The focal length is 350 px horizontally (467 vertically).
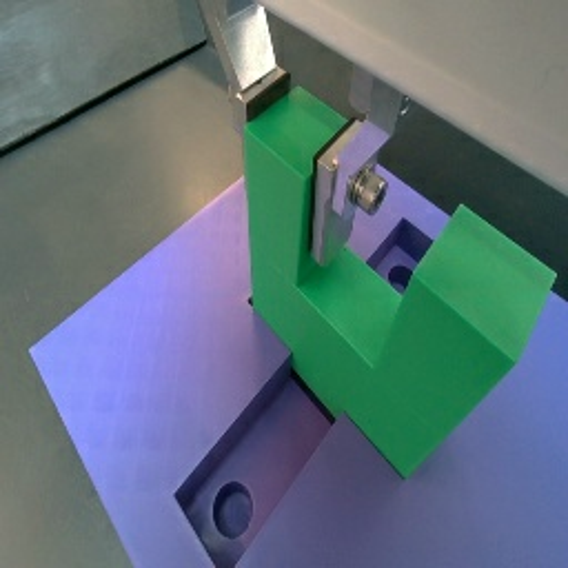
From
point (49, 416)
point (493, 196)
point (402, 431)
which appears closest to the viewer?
point (402, 431)

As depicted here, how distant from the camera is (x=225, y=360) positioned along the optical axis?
0.18 m

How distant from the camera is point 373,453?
0.16 meters

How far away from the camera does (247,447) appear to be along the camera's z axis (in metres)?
0.18

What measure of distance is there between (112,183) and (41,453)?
186mm

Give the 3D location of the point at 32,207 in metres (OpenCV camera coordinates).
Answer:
(-0.218, -0.051, 0.305)

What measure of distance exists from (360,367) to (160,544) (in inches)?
3.85

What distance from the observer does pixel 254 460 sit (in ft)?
0.58

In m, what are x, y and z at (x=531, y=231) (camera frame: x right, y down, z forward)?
(0.194, -0.030, 0.262)

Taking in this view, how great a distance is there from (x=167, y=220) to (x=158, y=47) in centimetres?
21.0

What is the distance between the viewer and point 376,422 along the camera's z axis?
148 mm

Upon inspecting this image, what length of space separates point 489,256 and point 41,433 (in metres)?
0.25

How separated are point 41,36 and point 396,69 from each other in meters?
0.42

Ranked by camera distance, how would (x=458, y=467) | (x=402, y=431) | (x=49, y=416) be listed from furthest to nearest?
(x=49, y=416) > (x=458, y=467) > (x=402, y=431)

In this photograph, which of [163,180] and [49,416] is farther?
[163,180]

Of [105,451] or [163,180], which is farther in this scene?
[163,180]

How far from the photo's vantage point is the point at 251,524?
0.533 feet

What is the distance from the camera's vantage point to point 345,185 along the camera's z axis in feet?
0.36

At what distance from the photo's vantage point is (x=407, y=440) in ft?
0.44

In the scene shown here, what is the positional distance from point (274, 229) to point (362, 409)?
7.1 cm

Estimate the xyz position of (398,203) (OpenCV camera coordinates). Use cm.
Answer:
(8.3, -4.1, 23.7)

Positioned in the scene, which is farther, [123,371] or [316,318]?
[123,371]

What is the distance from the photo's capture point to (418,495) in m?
0.15
